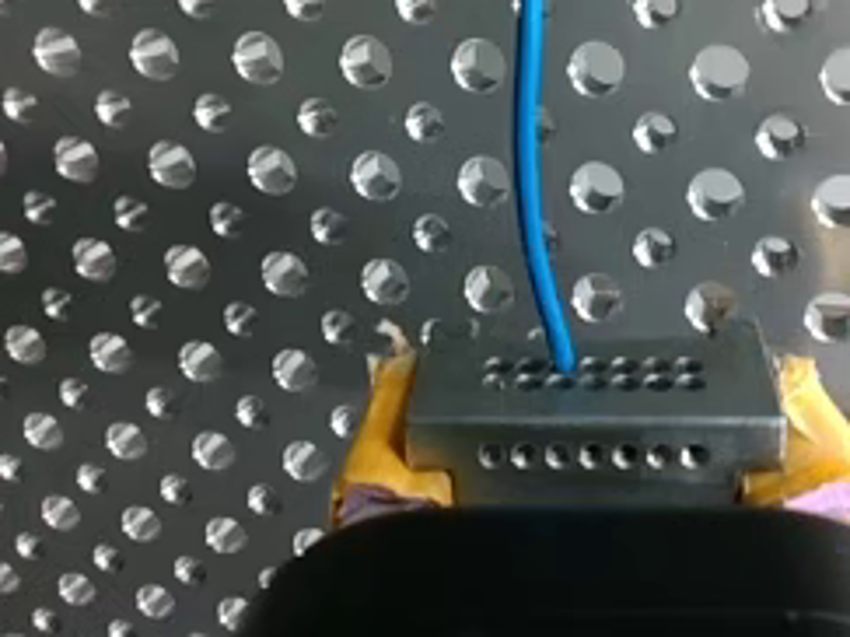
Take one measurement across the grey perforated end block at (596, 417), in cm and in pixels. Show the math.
Physical span ≈ 3.8 cm
Edge pixels: (410, 425), (777, 411)
Apparent span = sqrt((777 - 410)^2 + (425 - 411)^2) = 367 px
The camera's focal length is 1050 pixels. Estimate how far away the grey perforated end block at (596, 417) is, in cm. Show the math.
Distance = focal length * physical span / apparent span = 1050 * 3.8 / 367 = 10.9 cm
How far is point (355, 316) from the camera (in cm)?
19.7
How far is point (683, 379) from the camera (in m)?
0.113
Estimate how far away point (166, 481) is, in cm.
22.1
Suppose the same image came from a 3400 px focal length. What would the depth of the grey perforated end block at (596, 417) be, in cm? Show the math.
Distance = focal length * physical span / apparent span = 3400 * 3.8 / 367 = 35.2 cm
